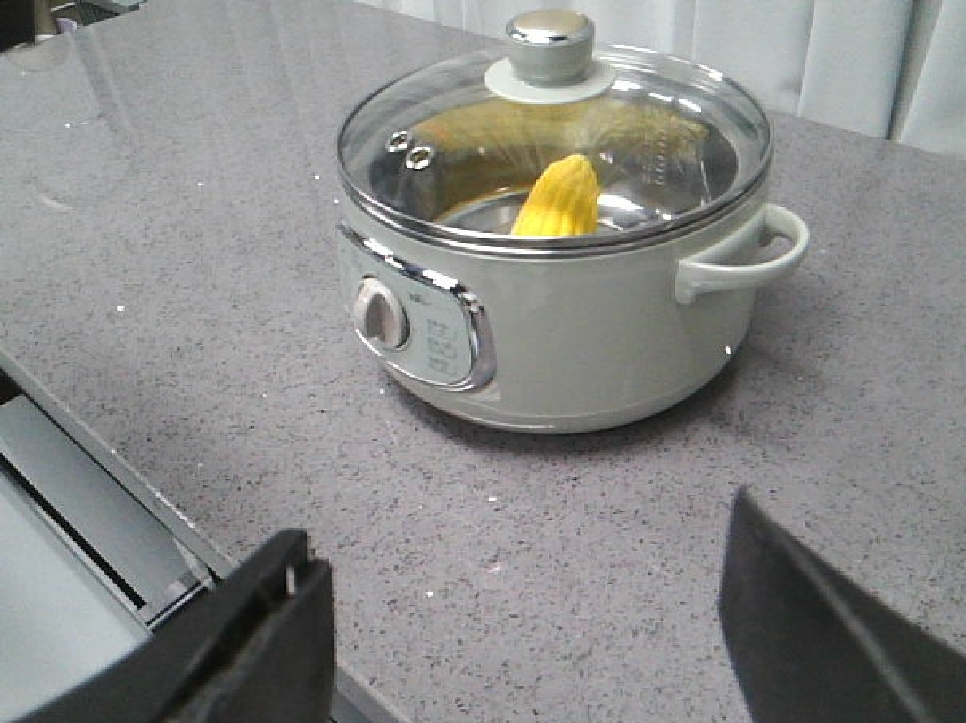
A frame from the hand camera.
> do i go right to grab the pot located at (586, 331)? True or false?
true
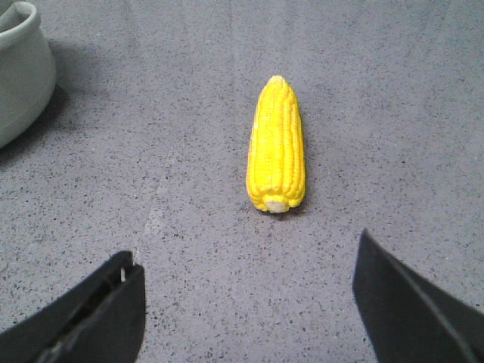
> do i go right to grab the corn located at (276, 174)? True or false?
true
